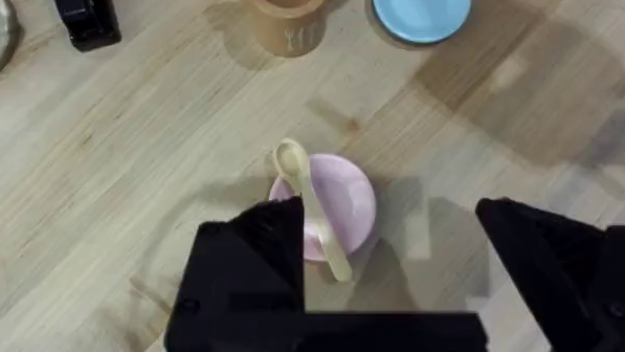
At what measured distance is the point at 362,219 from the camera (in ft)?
0.933

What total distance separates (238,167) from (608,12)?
1.108 feet

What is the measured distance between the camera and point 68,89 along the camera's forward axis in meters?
0.296

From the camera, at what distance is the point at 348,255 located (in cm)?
28.8

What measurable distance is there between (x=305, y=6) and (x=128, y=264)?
222 millimetres

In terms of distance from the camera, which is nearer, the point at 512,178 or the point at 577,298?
the point at 577,298

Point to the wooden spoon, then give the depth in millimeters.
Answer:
[313, 213], 274 millimeters

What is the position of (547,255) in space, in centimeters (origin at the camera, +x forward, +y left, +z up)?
(12.9, -7.8, -2.6)

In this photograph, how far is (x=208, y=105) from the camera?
0.987 ft

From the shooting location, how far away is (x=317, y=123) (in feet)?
0.996

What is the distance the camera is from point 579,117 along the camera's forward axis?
0.315 metres

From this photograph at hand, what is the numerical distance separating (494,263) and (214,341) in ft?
0.801

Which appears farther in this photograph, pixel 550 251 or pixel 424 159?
pixel 424 159

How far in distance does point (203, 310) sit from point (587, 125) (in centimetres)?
33.2

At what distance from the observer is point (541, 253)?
0.430ft

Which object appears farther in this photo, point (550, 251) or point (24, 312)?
point (24, 312)

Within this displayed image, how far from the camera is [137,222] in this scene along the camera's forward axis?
28.3cm

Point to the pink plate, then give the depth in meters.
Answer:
(352, 200), 0.289 meters

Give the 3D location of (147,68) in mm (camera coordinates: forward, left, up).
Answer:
(302, 132, 86)
